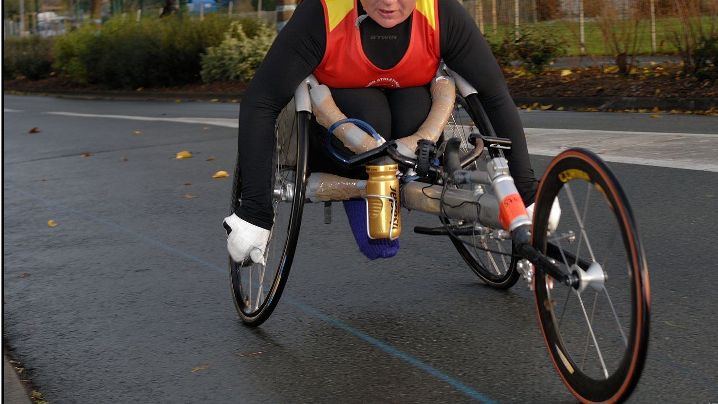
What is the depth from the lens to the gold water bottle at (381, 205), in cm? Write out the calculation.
Edges: (380, 164), (384, 239)
True size parallel to the image plane: about 29.0 cm
Size in pixels = sqrt((384 - 380)^2 + (239 - 164)^2) = 75 px
Focal length: about 1020 px
Distance from the camera = focal length * true size / size in pixels = 1020 * 29.0 / 75 = 394.4 cm
